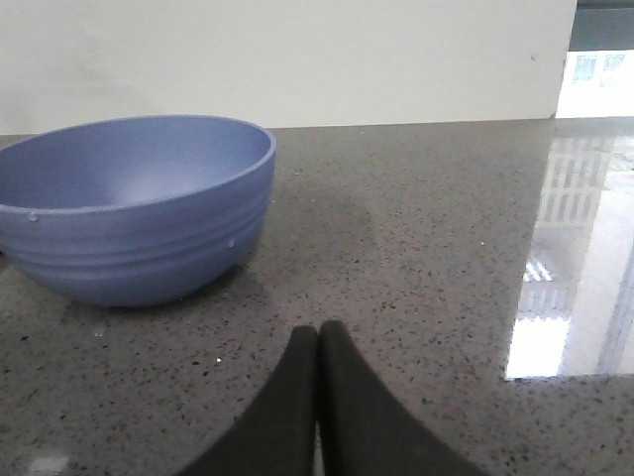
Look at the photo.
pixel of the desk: <416, 248>
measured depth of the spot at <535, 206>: 35.8 centimetres
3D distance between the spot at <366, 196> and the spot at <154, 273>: 20.5 centimetres
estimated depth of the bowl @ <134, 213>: 18.9 centimetres
